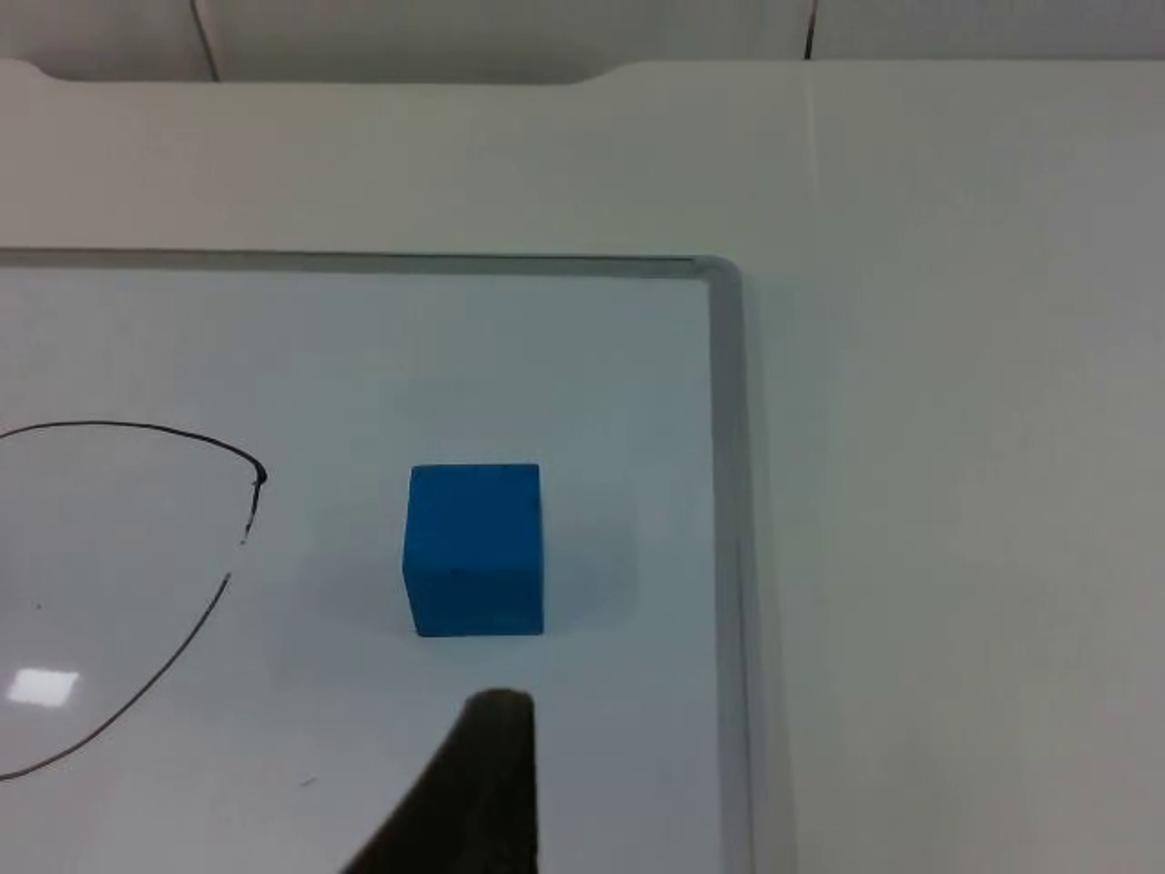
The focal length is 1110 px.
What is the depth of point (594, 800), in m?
0.388
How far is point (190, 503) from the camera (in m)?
0.483
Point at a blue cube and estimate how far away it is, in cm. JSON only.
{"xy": [476, 548], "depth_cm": 39.4}
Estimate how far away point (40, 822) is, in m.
0.397
